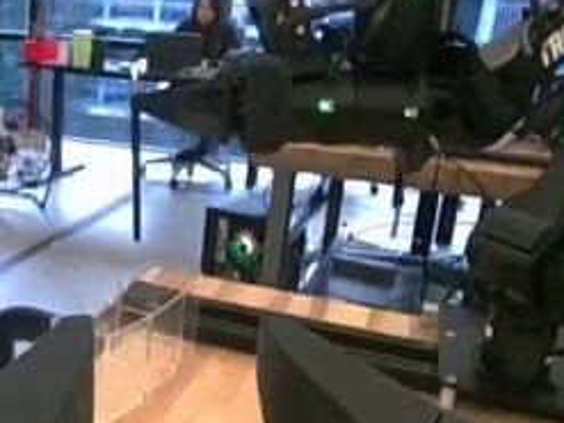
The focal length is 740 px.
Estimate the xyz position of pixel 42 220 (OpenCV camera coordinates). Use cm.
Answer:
(-130.1, 4.9, 387.5)

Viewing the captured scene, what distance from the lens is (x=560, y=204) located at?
65.5cm

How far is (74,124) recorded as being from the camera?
467.4cm

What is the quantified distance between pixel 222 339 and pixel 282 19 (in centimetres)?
33.9

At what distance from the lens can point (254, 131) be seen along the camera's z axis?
483mm

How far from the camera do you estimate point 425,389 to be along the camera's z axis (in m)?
0.705

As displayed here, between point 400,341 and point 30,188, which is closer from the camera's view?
point 400,341

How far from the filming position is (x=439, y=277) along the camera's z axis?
281.4 centimetres

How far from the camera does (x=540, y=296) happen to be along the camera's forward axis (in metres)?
0.663

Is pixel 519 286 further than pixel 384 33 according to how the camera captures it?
Yes

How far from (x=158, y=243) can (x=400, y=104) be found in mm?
3130

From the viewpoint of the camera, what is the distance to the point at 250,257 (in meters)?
2.522

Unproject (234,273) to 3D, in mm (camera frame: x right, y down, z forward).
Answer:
(-173, 213, 2579)

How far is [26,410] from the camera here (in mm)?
70

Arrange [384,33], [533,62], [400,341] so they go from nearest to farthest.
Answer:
[384,33]
[533,62]
[400,341]

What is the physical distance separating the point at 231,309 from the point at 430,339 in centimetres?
19.9

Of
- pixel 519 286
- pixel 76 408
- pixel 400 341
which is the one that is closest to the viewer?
pixel 76 408

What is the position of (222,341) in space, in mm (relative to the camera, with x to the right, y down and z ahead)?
(-60, 129, 737)

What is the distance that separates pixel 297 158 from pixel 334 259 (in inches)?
41.72

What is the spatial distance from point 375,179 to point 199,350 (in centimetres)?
124.5

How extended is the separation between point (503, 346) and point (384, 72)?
0.909ft

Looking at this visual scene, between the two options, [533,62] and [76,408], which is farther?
[533,62]

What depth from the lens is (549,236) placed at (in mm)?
645
